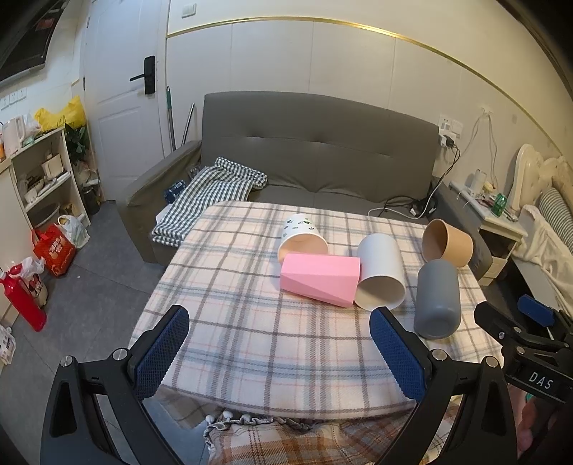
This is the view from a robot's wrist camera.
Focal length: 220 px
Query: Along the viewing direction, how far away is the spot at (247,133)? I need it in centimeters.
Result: Roughly 94.0 centimeters.
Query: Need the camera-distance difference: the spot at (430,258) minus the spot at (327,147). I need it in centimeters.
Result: Roughly -55.4 centimeters.
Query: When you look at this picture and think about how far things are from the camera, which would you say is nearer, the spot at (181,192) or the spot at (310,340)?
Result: The spot at (310,340).
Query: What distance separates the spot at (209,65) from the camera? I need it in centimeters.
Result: Roughly 84.4 centimeters.
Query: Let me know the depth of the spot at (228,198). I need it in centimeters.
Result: Roughly 80.0 centimeters.
